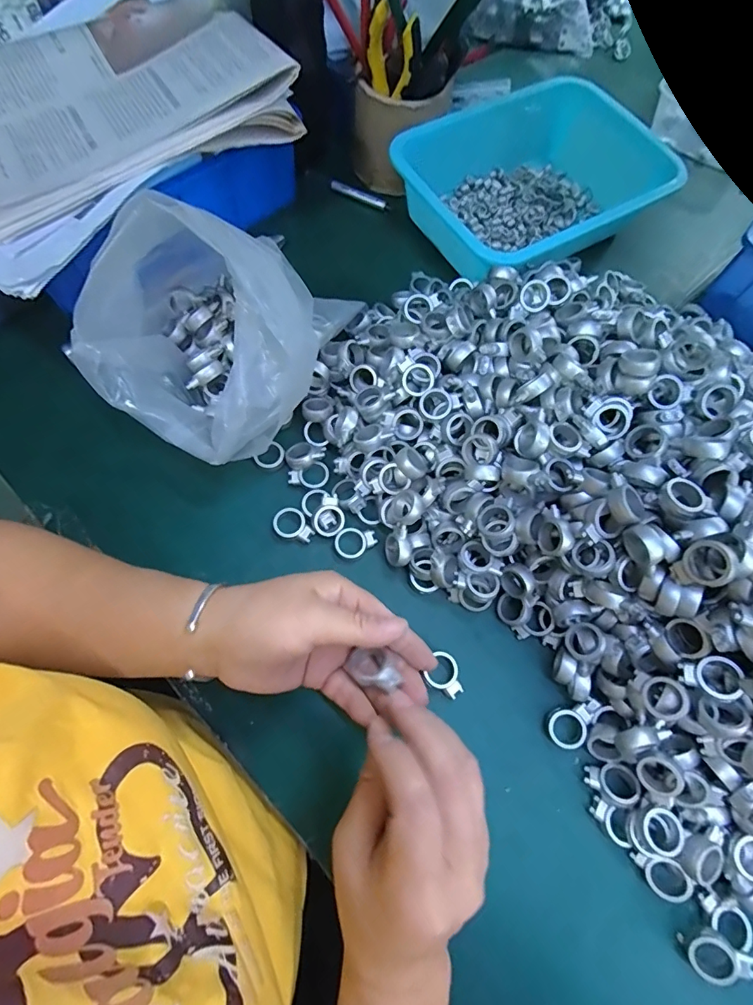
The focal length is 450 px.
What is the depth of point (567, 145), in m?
0.446
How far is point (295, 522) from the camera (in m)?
0.365
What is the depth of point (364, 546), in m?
0.365
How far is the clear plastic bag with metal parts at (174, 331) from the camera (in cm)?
34.6
